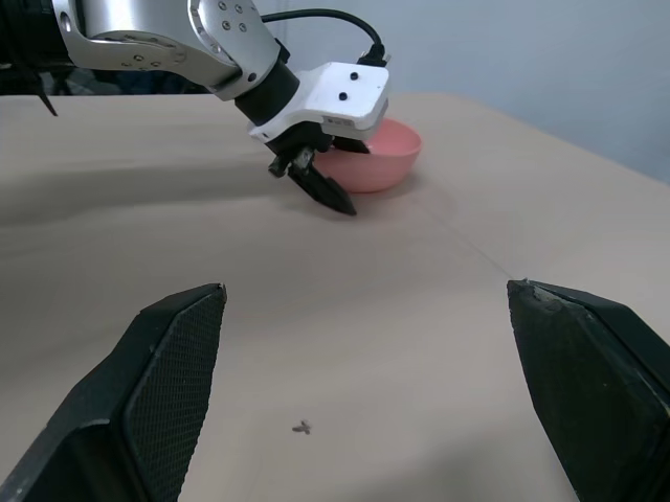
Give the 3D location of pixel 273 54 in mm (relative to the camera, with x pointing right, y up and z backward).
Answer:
(-40, 140, -293)

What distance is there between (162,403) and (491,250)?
0.337 metres

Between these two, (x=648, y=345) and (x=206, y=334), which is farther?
(x=206, y=334)

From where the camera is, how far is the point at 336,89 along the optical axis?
298 mm

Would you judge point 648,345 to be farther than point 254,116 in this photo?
No

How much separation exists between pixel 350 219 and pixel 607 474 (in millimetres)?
309

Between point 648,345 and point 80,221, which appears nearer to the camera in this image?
point 648,345

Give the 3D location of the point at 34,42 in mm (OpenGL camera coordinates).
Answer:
(-172, 121, -237)

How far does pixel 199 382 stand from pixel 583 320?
2.88 inches

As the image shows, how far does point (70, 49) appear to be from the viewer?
0.782 ft

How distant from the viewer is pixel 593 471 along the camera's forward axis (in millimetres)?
68

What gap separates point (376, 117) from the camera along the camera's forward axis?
296 millimetres

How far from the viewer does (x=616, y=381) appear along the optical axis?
0.063 meters

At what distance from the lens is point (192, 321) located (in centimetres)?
8.1

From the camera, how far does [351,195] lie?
0.402 m

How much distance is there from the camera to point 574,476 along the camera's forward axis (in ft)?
0.239

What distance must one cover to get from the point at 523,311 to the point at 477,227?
310mm

